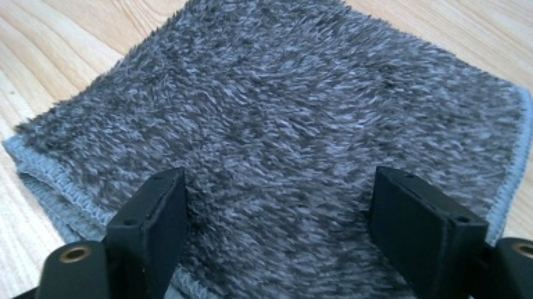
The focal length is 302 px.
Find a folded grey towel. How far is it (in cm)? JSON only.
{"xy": [293, 118], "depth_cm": 11.2}
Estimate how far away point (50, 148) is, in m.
0.102
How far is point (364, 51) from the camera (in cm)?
13.5
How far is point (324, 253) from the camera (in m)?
0.089
